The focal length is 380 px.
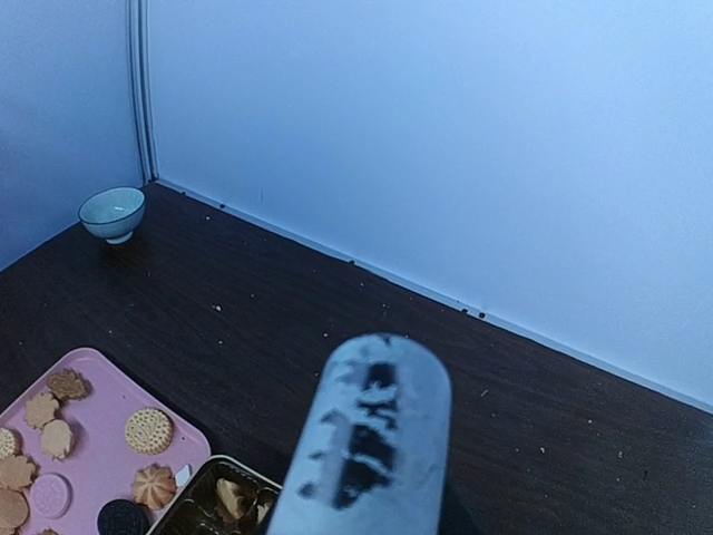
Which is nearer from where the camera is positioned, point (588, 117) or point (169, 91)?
point (588, 117)

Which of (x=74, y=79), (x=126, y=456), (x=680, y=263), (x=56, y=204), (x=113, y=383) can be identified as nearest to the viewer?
(x=126, y=456)

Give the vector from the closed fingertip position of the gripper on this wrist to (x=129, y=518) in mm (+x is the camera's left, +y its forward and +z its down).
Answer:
(193, 129, 154)

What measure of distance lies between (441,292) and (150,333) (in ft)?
1.295

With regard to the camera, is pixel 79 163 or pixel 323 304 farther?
pixel 79 163

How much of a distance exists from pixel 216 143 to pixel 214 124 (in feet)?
0.112

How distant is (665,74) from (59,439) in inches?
27.71

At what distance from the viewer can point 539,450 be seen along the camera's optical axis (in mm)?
342

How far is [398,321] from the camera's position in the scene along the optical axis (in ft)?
1.548

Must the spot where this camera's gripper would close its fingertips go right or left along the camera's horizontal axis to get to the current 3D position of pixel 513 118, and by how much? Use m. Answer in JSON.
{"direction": "right", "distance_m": 0.167}

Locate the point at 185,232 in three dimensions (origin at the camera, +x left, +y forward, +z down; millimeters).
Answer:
(282, 559, -53)

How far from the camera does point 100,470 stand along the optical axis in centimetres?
25.3

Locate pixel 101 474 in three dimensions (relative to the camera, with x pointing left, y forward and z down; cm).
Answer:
(23.7, 25.0, 19.0)

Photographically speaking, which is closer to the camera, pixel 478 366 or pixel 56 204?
pixel 478 366

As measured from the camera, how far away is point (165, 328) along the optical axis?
40.4 cm

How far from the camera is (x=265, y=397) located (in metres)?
0.359

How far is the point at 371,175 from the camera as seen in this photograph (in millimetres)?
498

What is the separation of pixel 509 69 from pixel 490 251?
229 millimetres

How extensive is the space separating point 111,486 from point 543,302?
0.543 m

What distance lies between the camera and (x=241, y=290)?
475mm

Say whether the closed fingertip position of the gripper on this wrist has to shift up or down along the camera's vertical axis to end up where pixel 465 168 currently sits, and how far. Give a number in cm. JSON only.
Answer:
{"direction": "up", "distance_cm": 17.1}

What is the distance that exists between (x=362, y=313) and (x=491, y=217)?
0.663ft

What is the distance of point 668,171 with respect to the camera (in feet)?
1.039

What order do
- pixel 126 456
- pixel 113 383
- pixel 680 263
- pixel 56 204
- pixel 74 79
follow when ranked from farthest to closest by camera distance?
pixel 56 204 > pixel 74 79 > pixel 680 263 > pixel 113 383 > pixel 126 456

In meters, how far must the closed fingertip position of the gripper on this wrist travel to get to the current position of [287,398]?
0.292

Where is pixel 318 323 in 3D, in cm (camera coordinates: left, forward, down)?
(5.3, 45.1, 7.0)

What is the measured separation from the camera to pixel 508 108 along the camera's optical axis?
1.229 ft
